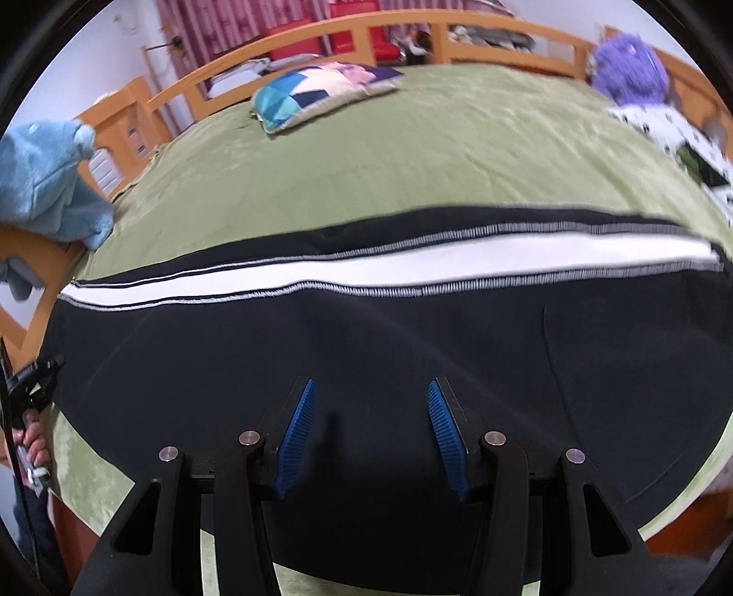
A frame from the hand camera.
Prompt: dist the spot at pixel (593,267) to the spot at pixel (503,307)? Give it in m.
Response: 0.089 m.

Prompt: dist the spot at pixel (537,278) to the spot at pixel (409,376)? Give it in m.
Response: 0.117 m.

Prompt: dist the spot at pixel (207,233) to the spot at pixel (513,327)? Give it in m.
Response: 0.361 m.

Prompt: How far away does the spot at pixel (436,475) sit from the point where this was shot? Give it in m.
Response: 0.124 m.

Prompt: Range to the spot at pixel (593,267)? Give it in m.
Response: 0.167 m.

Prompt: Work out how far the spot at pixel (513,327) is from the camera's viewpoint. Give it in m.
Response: 0.167 m.

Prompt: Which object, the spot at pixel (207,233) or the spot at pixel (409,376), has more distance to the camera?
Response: The spot at pixel (207,233).

